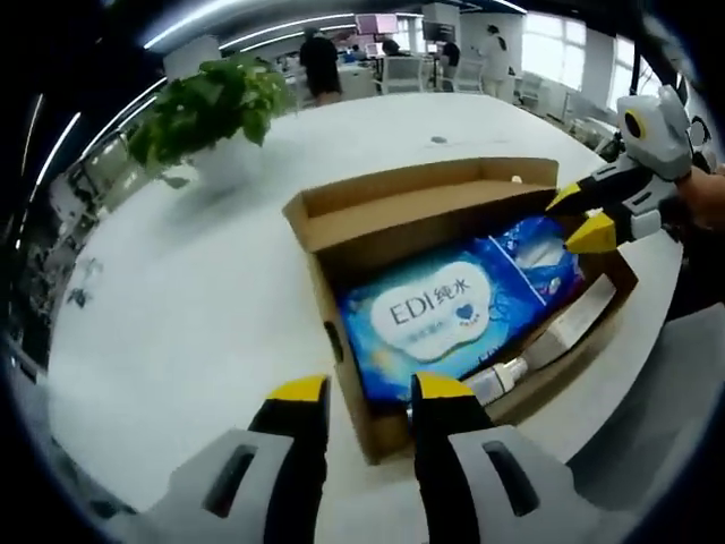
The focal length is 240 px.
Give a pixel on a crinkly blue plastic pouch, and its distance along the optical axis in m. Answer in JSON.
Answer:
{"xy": [538, 256], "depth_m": 0.213}

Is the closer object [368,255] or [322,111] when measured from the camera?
[368,255]

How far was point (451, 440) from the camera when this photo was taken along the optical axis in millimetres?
61

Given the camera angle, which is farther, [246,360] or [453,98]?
[453,98]

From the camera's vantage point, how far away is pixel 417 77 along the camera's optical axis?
201.9 centimetres

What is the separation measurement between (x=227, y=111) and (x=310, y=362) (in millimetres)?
413

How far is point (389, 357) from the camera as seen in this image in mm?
182

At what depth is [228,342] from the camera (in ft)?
0.75

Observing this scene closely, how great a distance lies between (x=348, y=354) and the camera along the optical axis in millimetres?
156

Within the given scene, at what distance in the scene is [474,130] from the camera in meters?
0.53

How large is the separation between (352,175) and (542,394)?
0.43 meters

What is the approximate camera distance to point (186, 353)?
0.22 m

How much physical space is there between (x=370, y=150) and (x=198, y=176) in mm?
383

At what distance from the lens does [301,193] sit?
0.30 meters

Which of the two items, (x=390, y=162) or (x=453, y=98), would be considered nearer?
(x=390, y=162)

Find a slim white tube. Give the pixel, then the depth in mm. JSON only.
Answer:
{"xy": [566, 329], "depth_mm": 140}

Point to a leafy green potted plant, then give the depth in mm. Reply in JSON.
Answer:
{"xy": [204, 108], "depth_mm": 247}

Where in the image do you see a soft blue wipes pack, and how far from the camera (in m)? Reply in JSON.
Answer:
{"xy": [436, 317], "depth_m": 0.191}

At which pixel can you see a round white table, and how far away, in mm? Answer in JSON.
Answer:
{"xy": [170, 329], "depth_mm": 243}

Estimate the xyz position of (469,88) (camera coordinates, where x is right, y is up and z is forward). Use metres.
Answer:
(1.276, 2.355, 2.257)

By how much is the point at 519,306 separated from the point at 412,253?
0.367 feet

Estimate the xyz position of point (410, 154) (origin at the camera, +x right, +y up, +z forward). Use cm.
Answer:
(8.0, 23.6, 44.5)

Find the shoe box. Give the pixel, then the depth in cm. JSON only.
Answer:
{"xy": [340, 340], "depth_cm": 14.7}
